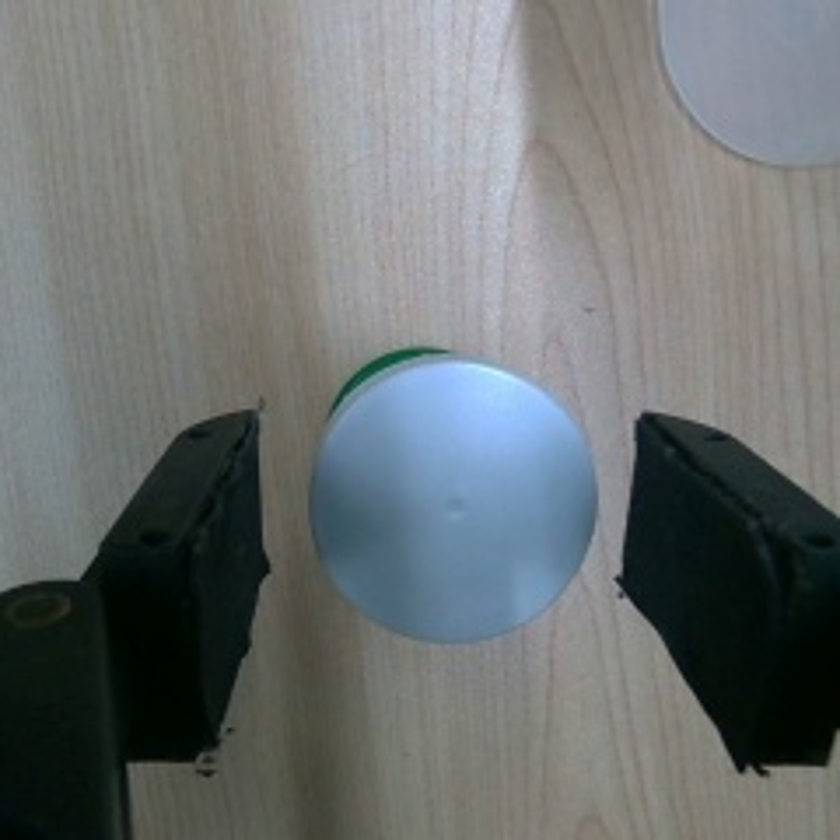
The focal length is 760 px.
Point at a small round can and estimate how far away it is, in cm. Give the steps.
Position in the image: (456, 484)
Edge pixels: (321, 457), (587, 545)
Apparent span = sqrt((587 - 321)^2 + (545 - 457)^2) = 280 px
Actual span: about 3.8 cm
Distance from the camera = focal length * actual span / apparent span = 760 * 3.8 / 280 = 10.3 cm
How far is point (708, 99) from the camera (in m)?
0.15
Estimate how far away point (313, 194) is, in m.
0.15
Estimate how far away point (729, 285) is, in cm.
15.4
